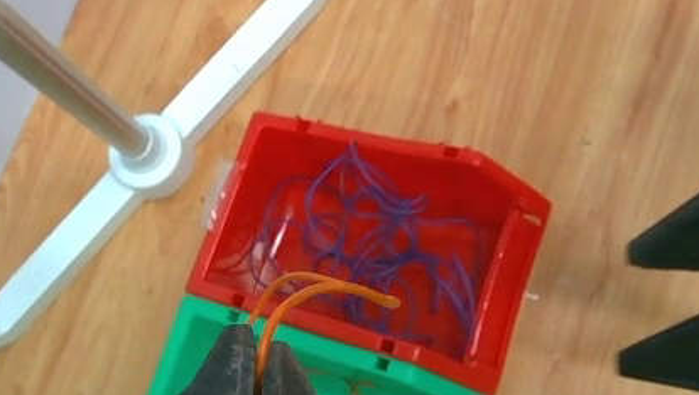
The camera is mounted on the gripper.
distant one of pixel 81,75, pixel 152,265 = pixel 152,265
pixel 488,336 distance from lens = 41.4 cm
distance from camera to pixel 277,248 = 49.2 cm
